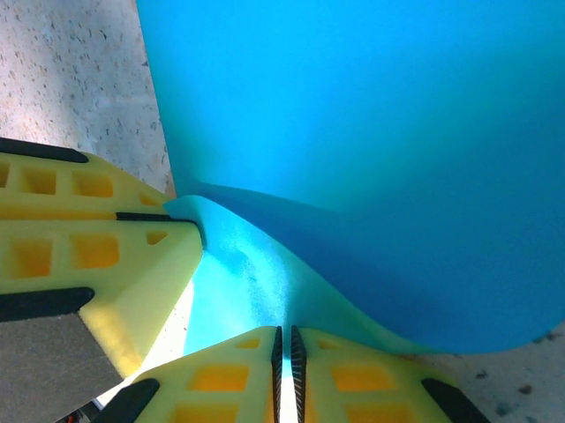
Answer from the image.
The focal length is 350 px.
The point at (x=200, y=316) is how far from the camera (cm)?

12.1 centimetres.

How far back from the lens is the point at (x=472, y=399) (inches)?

2.6 inches.

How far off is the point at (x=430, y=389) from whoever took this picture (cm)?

5.9 centimetres.

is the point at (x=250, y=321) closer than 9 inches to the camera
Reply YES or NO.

YES.

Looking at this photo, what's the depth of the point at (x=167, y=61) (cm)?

8.8 centimetres.

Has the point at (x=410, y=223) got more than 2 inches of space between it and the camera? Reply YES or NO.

YES.

